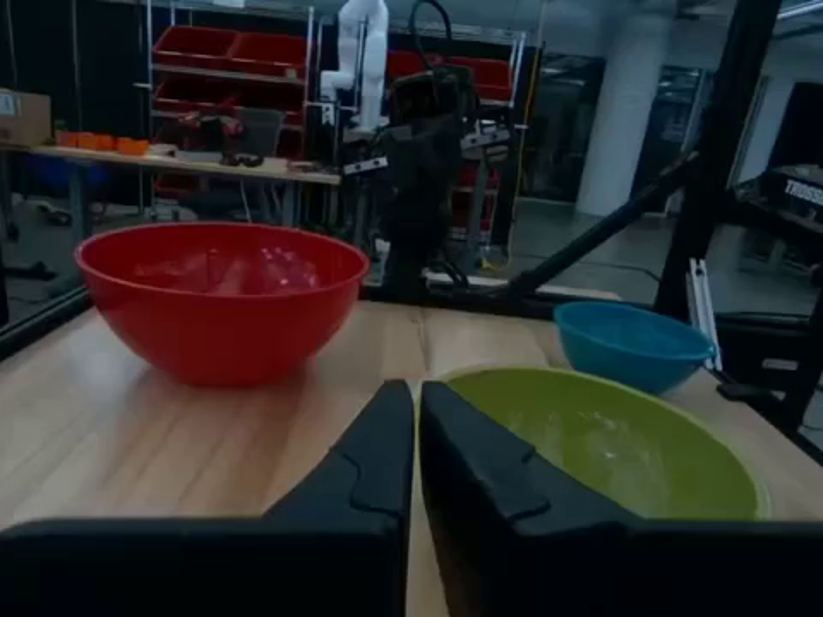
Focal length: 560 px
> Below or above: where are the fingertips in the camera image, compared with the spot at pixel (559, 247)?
below
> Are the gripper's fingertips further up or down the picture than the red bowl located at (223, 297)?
down
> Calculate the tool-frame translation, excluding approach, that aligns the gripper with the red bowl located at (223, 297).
left 12.1 centimetres / down 7.1 centimetres
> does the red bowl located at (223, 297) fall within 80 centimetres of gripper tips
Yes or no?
yes
